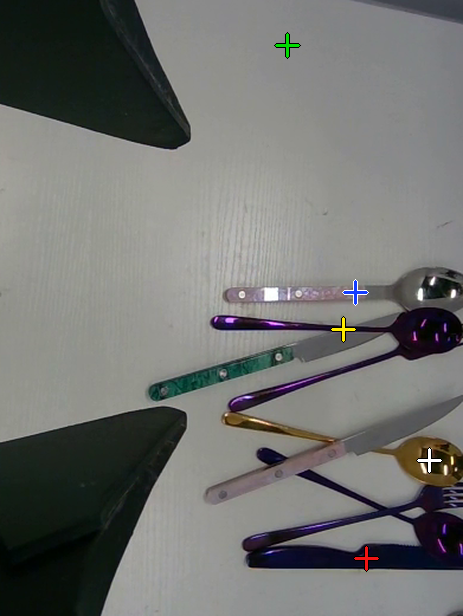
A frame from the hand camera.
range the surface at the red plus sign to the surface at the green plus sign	0.430 m
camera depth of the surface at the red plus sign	0.380 m
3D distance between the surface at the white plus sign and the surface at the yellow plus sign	0.126 m
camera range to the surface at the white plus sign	0.375 m
